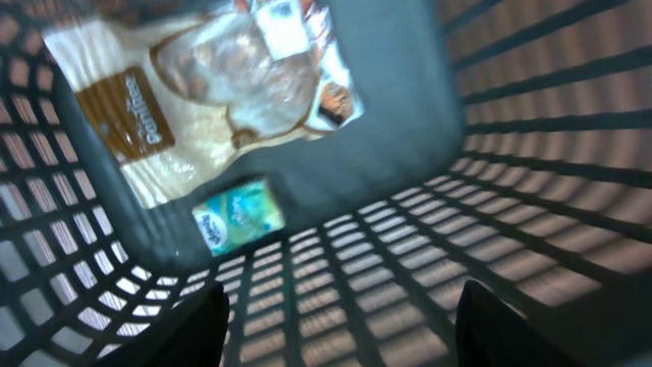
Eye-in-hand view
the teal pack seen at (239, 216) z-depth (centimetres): 30.8
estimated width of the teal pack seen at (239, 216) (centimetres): 7.3
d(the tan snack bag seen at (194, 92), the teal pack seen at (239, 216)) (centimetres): 11.6
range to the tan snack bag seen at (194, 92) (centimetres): 27.6
